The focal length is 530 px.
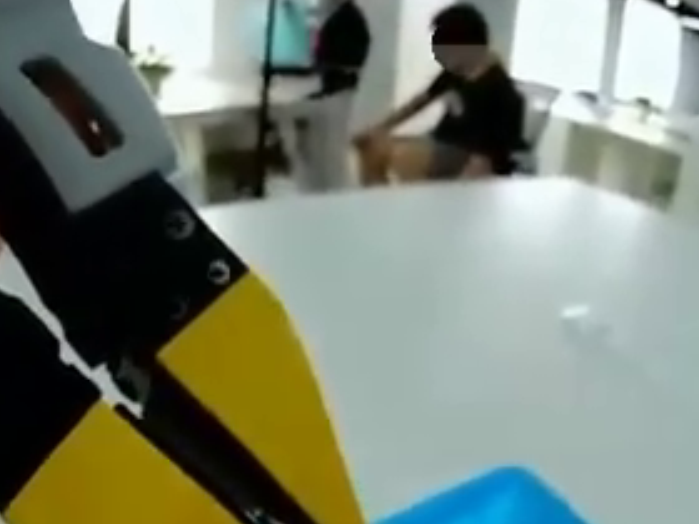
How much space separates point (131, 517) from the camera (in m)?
0.061

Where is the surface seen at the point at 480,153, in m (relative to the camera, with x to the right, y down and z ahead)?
(0.449, -0.386, 1.783)

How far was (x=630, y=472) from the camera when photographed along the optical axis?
0.292 metres

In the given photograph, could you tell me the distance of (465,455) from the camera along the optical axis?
0.309 m

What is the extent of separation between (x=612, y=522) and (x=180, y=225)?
0.293 meters

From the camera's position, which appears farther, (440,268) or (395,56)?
(395,56)

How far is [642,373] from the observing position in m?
0.402

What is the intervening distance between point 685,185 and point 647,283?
7.162 ft

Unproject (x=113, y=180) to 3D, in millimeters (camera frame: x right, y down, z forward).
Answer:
(-38, -14, 80)

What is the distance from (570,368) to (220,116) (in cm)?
192.3

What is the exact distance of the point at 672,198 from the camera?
2362mm

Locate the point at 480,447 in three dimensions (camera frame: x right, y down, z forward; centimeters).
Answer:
(8.4, 11.8, 31.7)

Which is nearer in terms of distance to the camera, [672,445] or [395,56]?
[672,445]

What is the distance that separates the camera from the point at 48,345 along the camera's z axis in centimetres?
6.6

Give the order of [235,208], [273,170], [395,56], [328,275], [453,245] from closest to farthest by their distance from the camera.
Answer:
[328,275]
[453,245]
[235,208]
[273,170]
[395,56]

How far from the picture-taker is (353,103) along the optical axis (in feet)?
8.071

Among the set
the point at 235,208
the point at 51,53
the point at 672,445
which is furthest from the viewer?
the point at 235,208

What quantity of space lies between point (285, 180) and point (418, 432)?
7.138 ft

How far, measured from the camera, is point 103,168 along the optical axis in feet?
0.260

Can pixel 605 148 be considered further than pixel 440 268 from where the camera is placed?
Yes

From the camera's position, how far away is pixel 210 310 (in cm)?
7.7

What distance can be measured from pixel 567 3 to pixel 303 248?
188.11 inches
